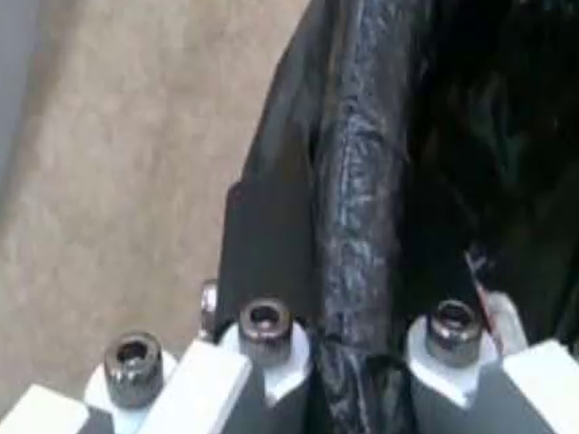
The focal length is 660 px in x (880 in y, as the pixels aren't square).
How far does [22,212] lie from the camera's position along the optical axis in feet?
1.824

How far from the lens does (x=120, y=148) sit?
577mm

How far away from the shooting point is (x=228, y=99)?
595 mm

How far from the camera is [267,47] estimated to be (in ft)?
2.020

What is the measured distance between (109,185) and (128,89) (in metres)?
0.078

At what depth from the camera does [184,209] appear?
553 mm

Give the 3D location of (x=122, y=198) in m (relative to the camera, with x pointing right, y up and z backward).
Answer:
(-0.142, 0.012, -0.558)

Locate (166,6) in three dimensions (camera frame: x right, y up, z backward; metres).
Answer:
(-0.121, 0.156, -0.640)

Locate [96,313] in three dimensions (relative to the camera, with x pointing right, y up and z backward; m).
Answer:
(-0.152, -0.056, -0.521)

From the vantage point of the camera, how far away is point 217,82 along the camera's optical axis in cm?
60.2

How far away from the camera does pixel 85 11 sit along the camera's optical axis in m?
0.640

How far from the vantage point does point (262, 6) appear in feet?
2.085

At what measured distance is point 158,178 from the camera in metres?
0.566
